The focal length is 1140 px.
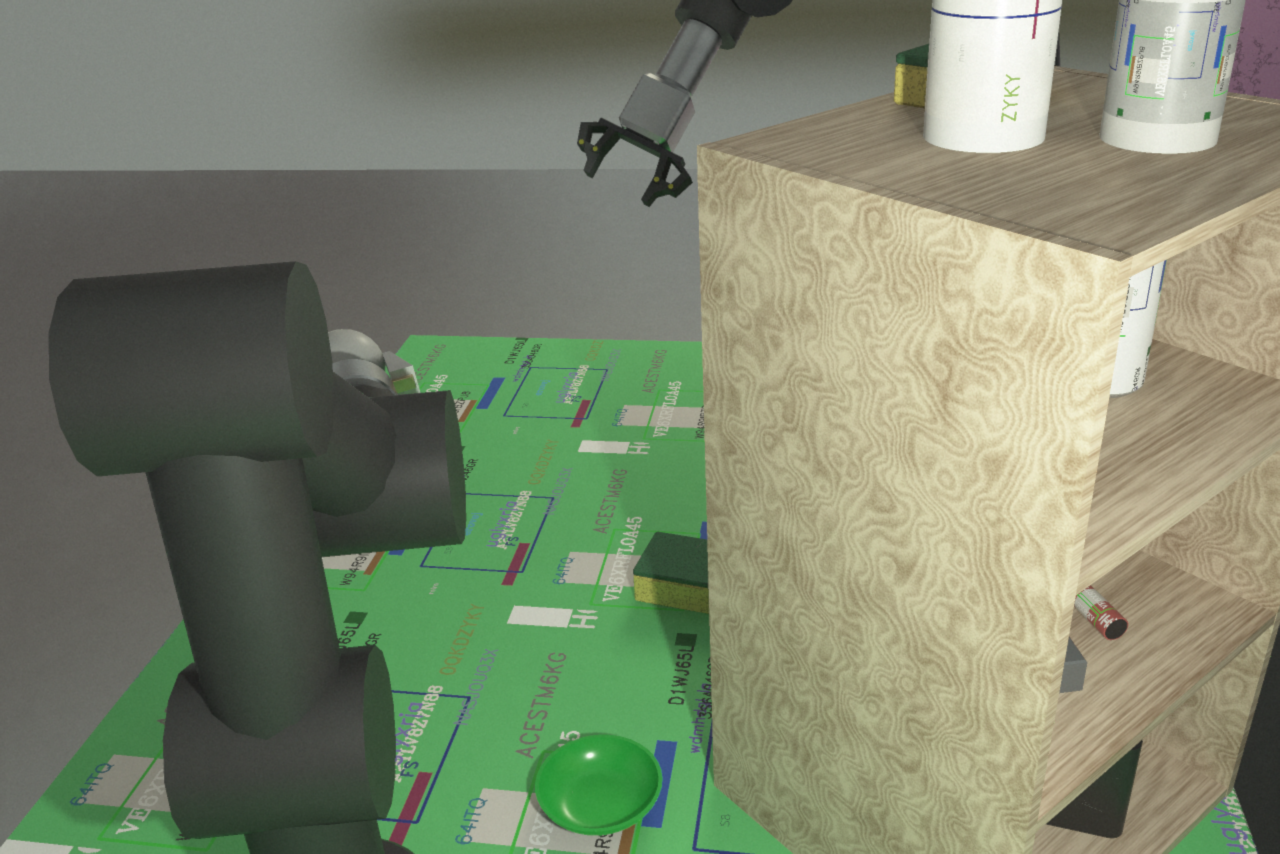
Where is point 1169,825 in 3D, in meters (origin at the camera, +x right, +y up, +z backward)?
(0.381, -0.287, -0.818)

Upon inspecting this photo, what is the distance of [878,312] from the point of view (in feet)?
1.882

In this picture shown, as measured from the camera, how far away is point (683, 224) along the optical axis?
15.230ft

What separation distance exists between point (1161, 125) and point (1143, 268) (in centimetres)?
14.7

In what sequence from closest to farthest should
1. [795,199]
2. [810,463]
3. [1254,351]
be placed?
[795,199] → [810,463] → [1254,351]

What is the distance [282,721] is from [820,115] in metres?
0.471

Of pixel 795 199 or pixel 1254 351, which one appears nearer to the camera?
pixel 795 199

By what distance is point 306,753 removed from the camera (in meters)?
0.634

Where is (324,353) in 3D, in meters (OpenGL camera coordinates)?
(-0.173, 0.040, -0.624)

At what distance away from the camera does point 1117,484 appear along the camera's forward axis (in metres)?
0.615

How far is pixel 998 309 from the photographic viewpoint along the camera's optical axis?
1.688 feet

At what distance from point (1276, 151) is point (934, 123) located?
170 millimetres

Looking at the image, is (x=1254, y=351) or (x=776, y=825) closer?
(x=1254, y=351)

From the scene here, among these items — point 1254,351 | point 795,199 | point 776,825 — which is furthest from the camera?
point 776,825

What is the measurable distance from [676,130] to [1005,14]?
1.647 ft

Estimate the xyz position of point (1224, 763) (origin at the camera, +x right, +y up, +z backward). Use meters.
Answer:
(0.432, -0.249, -0.840)

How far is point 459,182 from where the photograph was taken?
5.317 meters

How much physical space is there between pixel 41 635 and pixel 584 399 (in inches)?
66.56

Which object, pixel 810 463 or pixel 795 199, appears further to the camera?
pixel 810 463

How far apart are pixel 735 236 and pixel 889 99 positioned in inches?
6.22

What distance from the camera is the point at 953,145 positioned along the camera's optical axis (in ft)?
1.994

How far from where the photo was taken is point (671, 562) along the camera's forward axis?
1.082 m

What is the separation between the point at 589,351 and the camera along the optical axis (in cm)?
158.8
